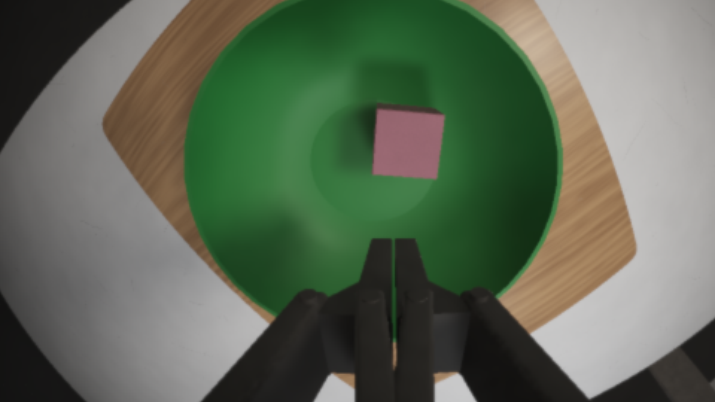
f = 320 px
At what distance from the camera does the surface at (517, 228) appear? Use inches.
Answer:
6.2
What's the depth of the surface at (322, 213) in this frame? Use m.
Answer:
0.200
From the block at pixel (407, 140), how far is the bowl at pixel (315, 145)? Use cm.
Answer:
6.2
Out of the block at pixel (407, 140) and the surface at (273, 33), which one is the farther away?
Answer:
block at pixel (407, 140)
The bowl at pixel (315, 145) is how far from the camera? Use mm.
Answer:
185
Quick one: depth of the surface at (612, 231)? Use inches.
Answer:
7.8
